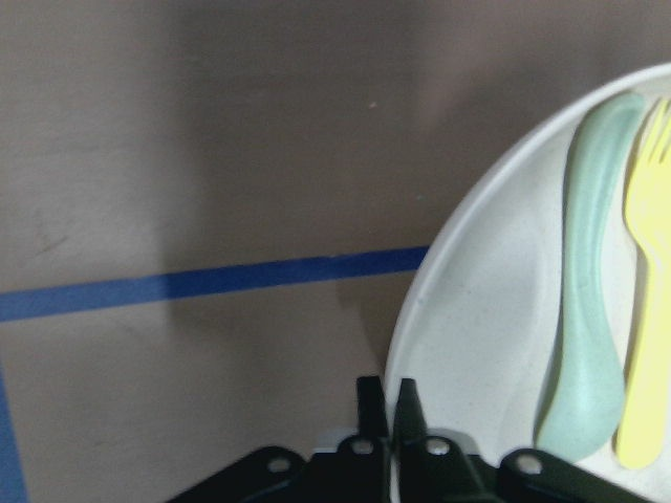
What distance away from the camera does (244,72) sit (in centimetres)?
17.0

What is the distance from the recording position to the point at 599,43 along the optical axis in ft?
0.699

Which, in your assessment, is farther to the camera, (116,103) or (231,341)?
(231,341)

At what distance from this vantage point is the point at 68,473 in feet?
0.599

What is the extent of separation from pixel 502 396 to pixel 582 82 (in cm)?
14.2

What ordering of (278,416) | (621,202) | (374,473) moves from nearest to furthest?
(374,473), (621,202), (278,416)

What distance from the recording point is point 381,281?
20.5 cm

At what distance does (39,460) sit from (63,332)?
0.167ft

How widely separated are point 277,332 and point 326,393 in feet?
0.121

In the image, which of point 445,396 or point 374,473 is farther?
point 445,396

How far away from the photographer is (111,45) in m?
0.156

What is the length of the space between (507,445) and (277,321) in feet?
0.345

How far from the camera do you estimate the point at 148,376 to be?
183 millimetres

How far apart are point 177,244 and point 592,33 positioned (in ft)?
0.644

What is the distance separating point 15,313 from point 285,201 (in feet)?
0.329

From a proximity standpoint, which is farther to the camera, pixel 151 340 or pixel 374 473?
pixel 151 340

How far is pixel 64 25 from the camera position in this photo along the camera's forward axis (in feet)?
0.496

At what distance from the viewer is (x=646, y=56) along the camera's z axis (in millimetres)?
222

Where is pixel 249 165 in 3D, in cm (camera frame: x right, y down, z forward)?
(-3.3, -3.1, 17.7)

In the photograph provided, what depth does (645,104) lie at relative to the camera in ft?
0.542

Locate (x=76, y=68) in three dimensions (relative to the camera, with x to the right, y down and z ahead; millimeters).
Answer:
(-84, -58, 154)

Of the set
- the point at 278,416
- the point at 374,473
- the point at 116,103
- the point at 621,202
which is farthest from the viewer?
the point at 278,416

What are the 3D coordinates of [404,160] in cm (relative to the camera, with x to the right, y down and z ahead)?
(2.6, -3.6, 19.5)
